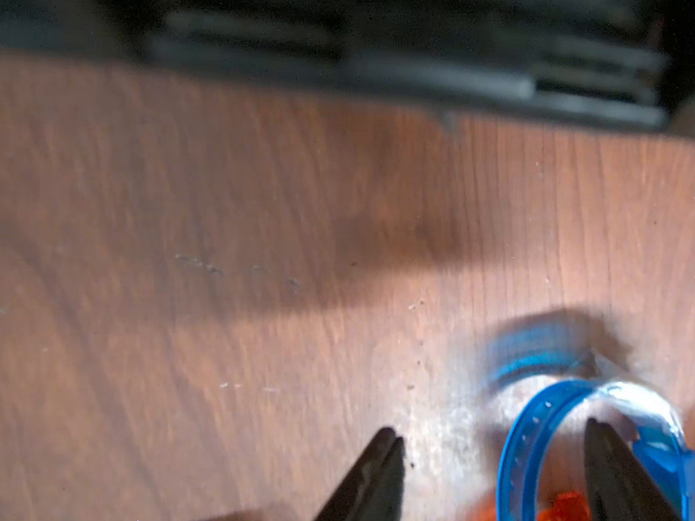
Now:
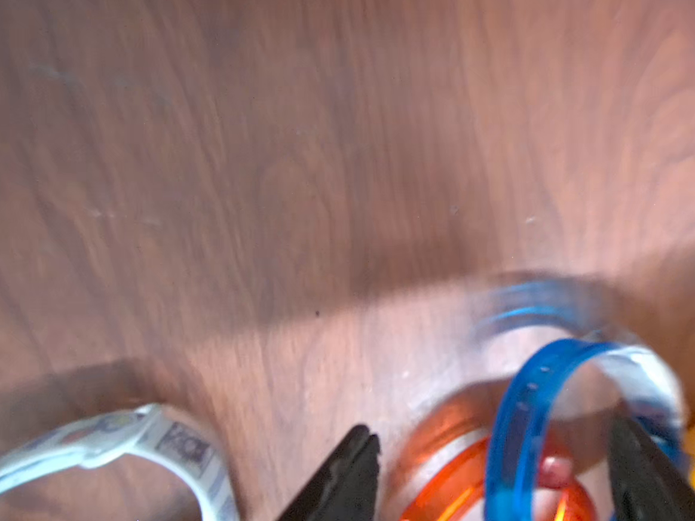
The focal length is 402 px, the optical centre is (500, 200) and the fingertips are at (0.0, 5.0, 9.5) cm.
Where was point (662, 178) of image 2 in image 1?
out of view
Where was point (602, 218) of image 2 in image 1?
[667, 373]
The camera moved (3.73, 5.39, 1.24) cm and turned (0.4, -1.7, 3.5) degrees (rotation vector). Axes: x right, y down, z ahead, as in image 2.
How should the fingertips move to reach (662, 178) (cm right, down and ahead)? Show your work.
In image 1: out of view, so can't triangulate
Estimated depth ≈ 14.4 cm
Right of the camera = (x - centre x) × depth / focal length = (662 - 500) × 14.4 / 402 = 5.8 cm
Down from the camera = (y - centre y) × depth / focal length = (178 - 200) × 14.4 / 402 = -0.8 cm
From the fingertips = (right, down, depth) - fingertips = (5.8, -0.8, 14.4) - (0.0, 5.0, 9.5) = (5.8, -5.8, 4.9) cm
Between the fingers? no
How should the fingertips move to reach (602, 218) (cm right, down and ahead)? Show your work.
In image 1: (667, 373)
Lens distortion: small
Without the rotation = (667, 373) rotated by (-0.4, 1.7, -3.5) degrees = (692, 368)
Shift in y = 368 - 218 = 150 px
Pixels from centre = 368 - 200 = 168 px
Depth = (focal length × move down - pixels from centre × move ahead) / shift = (402 × 5.39 - 168 × 1.24) / 150 = (2166.78 - 208.32) / 150 = 1958.46 / 150 = 13.1 cm
Right of the camera = (x - centre x) × depth / focal length = (602 - 500) × 13.1 / 402 = 3.3 cm
Down from the camera = (y - centre y) × depth / focal length = (218 - 200) × 13.1 / 402 = 0.6 cm
From the fingertips = (right, down, depth) - fingertips = (3.3, 0.6, 13.1) - (0.0, 5.0, 9.5) = (3.3, -4.4, 3.6) cm
Between the fingers? no
